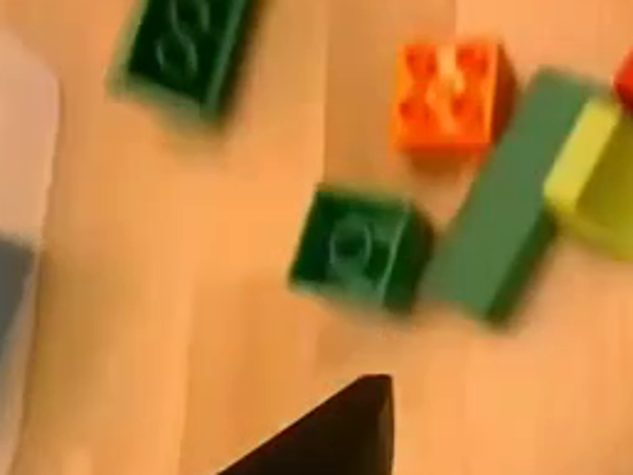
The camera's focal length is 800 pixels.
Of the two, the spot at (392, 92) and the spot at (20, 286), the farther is the spot at (20, 286).
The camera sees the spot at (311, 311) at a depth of 26 cm.
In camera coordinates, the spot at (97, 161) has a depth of 32 cm.
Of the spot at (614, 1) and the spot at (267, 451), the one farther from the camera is the spot at (614, 1).
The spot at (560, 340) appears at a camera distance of 22 cm.
